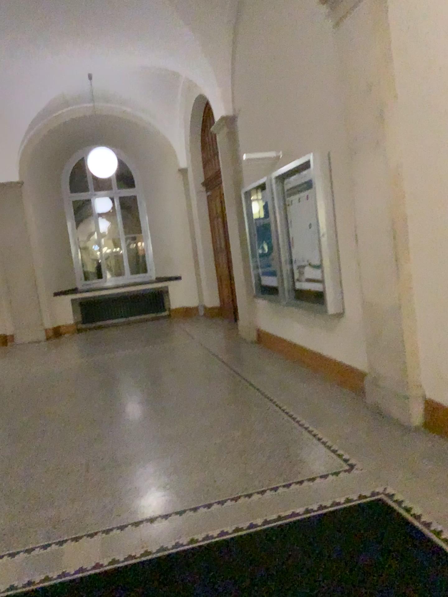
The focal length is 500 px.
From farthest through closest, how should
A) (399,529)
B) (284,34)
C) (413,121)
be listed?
(284,34), (413,121), (399,529)

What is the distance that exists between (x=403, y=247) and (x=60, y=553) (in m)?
2.84

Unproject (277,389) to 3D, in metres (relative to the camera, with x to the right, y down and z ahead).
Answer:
(0.55, 0.98, 4.98)

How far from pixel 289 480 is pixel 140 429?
1.67m

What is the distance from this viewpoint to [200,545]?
2482 millimetres

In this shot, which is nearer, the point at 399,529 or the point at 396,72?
the point at 399,529

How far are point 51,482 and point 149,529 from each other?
1078 mm

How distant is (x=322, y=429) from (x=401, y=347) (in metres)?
0.87

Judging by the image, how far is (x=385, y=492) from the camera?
2.79 m

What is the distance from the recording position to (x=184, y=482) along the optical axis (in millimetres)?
3189

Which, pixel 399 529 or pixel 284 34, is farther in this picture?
pixel 284 34

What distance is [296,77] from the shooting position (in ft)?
15.8

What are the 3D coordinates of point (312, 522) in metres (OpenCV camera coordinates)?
(0.46, 1.19, 2.57)

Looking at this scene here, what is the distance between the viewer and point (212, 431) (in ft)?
13.3

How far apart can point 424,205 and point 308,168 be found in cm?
165

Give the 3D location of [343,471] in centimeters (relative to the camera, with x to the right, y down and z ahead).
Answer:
(75, 112, 309)

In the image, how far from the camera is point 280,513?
270 centimetres

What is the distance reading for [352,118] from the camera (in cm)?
374

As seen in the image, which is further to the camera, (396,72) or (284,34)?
(284,34)

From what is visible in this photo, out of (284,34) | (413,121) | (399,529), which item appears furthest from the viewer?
(284,34)

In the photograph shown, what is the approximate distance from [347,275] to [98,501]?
276cm

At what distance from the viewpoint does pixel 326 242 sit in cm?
470

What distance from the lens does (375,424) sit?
3.78 meters
